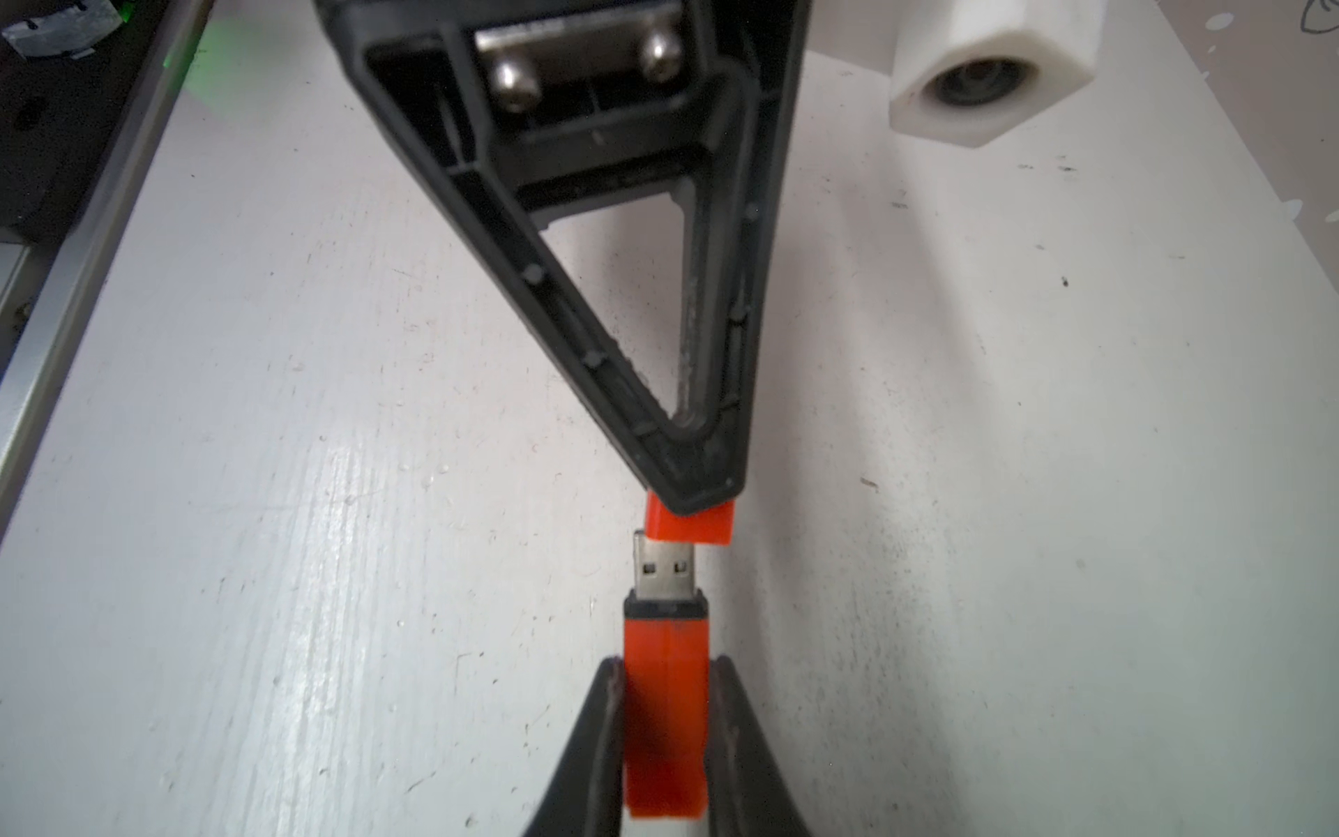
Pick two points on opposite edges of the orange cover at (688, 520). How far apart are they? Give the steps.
Real size ≈ 1.7 cm
Edge pixels: (646, 515), (732, 526)
Apparent size = √((732 - 646)² + (526 - 515)²) = 87 px
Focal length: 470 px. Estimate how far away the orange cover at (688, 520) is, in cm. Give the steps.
Distance = focal length · real size / apparent size = 470 · 1.7 / 87 = 9.2 cm
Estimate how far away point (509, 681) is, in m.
0.149
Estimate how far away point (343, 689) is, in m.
0.140
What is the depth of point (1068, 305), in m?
0.270
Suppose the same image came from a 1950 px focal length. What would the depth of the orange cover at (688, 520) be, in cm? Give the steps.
Distance = focal length · real size / apparent size = 1950 · 1.7 / 87 = 38.1 cm
